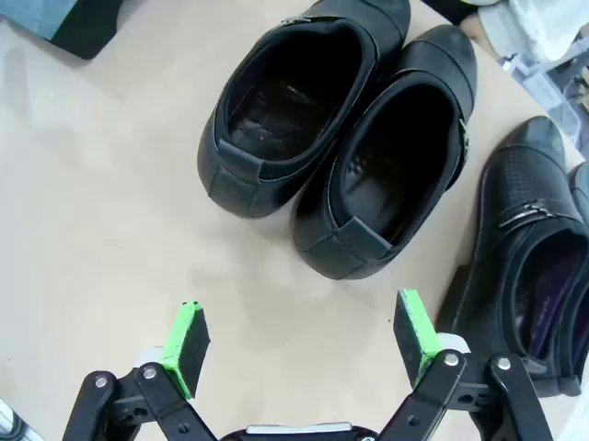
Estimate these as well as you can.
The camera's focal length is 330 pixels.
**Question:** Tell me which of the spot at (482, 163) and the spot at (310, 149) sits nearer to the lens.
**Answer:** The spot at (310, 149) is closest.

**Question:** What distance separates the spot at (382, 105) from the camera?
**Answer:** 6.9 inches from the camera.

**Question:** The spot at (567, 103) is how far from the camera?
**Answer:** That's 53.7 inches.

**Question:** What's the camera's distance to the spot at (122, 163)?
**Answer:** 9.4 inches from the camera.

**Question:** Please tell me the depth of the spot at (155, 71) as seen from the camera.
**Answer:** I'd estimate 9.8 inches.

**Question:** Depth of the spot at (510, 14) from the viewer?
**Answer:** Roughly 11.5 inches from the viewpoint.

